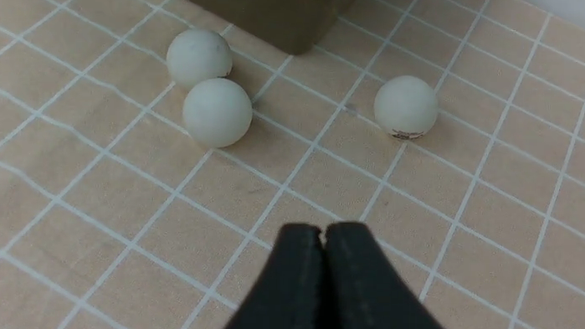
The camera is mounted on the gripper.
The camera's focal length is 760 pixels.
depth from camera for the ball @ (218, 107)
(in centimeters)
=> It's roughly 42.3cm from the lens.
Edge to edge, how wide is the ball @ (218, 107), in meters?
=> Somewhere near 0.039m.
